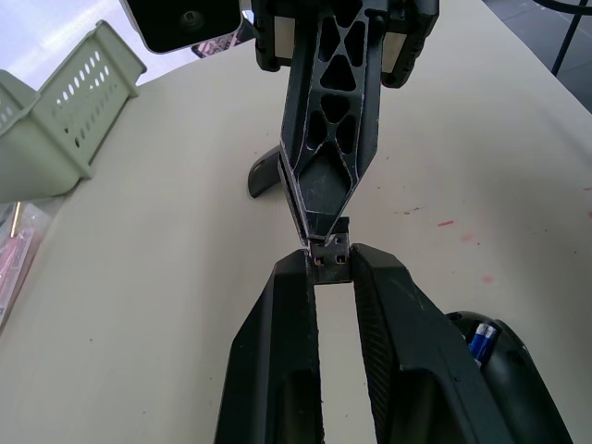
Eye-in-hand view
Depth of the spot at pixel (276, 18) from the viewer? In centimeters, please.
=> 11.8 cm
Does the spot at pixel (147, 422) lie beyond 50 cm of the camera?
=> No
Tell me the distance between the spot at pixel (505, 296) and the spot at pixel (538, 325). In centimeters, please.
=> 2.4 cm
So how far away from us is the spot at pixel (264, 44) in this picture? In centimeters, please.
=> 12.8 cm
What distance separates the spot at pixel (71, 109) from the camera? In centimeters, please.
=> 52.7 cm
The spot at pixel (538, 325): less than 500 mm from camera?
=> Yes
